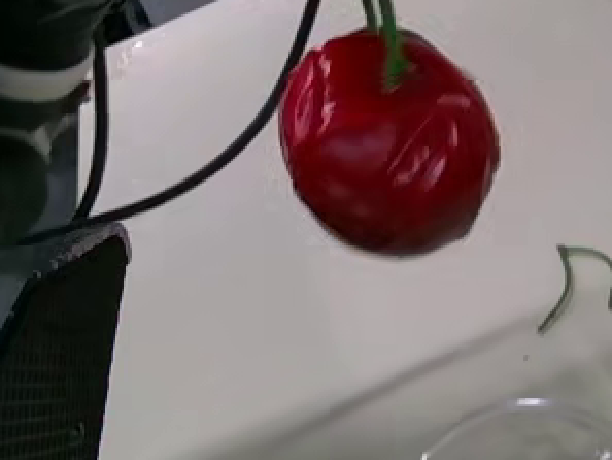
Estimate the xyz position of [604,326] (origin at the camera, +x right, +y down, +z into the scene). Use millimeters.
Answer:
(124, 40, 336)

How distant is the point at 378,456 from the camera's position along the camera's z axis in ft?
1.081

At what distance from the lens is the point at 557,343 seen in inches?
13.33

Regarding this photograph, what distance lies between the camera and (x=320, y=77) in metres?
0.103

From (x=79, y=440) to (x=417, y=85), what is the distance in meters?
0.057

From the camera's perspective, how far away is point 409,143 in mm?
99

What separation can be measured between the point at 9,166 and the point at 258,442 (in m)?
0.159

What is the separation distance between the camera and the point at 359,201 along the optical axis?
0.101m

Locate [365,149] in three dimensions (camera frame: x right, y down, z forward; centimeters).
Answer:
(0.7, -1.0, 9.9)

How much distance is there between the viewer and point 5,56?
0.260 meters

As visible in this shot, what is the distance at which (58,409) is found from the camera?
0.253ft

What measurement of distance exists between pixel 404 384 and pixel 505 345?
4.6 cm

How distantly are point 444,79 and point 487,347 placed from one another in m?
0.264

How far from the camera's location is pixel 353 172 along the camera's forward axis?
100mm

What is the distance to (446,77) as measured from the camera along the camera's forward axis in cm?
10.2

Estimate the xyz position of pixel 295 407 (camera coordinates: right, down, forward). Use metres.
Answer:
(-0.005, 0.077, 0.361)
